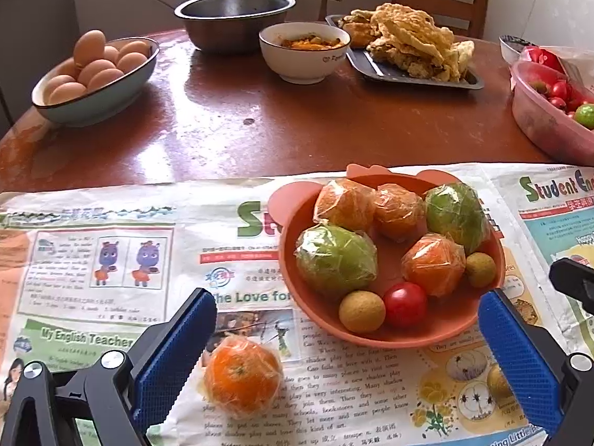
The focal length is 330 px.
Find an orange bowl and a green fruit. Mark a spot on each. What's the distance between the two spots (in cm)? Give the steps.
Orange bowl: pixel (453, 314), depth ≈ 19.8 cm
Green fruit: pixel (335, 259), depth ≈ 18.1 cm
Offset in the image plane ≈ 8.7 cm
Depth offset = 19.8 - 18.1 = 1.7 cm
Total distance = sqrt(offset in the image plane^2 + depth offset^2) = sqrt(8.7^2 + 1.7^2) = 8.9 cm
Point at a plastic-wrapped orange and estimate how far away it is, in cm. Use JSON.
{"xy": [244, 374], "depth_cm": 13.7}
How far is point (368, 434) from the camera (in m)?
0.151
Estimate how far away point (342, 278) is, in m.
0.181
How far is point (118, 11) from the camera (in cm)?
78.0
